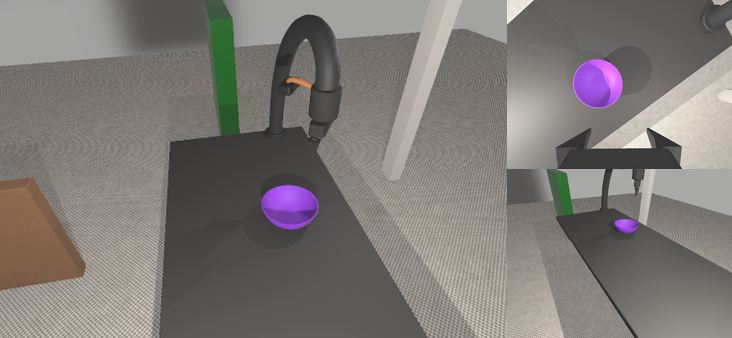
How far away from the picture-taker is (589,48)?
1.181ft

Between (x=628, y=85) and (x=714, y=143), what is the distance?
74.99 inches

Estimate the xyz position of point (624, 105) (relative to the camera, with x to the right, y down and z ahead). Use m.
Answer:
(0.022, 0.089, 0.395)

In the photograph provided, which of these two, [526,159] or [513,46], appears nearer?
[513,46]

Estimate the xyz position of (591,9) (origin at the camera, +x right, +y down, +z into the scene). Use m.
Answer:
(-0.102, -0.274, 0.342)

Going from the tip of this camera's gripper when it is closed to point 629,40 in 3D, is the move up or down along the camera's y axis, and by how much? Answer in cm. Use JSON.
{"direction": "up", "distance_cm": 24.3}

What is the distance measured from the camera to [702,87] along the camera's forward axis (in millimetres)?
1266

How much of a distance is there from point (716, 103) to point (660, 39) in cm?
156.9

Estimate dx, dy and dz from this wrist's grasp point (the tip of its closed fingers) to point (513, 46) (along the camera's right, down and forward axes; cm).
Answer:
(-39.7, -21.4, 20.3)

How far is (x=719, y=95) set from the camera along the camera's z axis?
124.9 cm

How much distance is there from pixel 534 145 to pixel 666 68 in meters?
0.648

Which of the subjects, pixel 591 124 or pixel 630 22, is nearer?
pixel 630 22

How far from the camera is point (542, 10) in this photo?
1.110ft

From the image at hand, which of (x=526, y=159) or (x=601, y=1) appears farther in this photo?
(x=526, y=159)

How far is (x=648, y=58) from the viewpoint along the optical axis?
370mm

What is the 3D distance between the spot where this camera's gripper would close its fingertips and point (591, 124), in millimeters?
298

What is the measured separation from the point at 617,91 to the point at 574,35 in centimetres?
26.6

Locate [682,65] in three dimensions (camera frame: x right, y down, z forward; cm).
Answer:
(25.3, -7.7, 37.8)

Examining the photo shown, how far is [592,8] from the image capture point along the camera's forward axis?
341 millimetres

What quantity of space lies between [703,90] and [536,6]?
175.0 cm

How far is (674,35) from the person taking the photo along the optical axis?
361mm

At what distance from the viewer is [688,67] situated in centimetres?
37.9

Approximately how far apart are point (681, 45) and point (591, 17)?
0.361 meters

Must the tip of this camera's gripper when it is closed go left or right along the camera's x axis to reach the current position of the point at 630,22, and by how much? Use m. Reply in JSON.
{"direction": "right", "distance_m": 0.042}

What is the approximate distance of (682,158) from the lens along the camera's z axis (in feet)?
4.617
